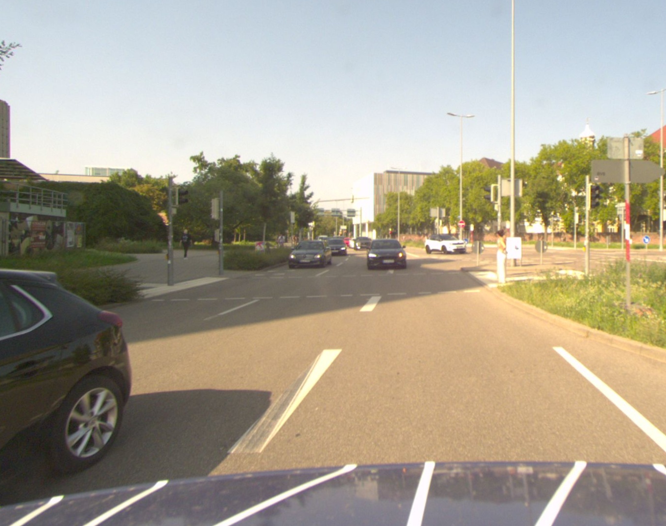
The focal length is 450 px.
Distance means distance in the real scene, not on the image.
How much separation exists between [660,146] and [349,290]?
230 ft

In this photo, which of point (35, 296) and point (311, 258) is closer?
point (35, 296)

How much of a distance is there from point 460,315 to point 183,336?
5.13 metres

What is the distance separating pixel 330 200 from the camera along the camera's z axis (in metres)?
46.9

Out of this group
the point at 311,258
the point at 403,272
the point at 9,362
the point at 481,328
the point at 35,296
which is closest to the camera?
the point at 9,362

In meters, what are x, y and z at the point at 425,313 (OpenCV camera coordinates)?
(2.00, 1.07, 9.24)

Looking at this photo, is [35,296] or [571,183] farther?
[571,183]

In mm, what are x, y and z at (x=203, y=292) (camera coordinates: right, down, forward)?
(-3779, 903, 15212)

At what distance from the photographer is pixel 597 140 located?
69.1 m

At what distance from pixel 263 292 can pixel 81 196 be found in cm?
3553

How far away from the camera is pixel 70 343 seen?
353 cm

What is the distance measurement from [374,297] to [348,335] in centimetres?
445

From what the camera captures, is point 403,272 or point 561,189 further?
point 561,189

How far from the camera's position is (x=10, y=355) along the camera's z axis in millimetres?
3268

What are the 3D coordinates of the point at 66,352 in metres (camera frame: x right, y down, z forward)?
(-1.68, 0.58, 3.44)

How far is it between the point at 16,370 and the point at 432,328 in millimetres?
5942

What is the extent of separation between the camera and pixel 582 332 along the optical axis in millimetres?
6305

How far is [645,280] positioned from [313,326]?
7120mm

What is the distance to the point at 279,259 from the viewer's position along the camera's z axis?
26533 millimetres

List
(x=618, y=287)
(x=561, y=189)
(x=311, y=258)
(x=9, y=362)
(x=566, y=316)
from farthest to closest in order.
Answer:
(x=561, y=189) > (x=311, y=258) > (x=618, y=287) > (x=566, y=316) > (x=9, y=362)

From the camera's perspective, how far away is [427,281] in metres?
15.3

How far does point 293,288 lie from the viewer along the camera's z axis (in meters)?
15.2

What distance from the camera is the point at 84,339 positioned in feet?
12.1
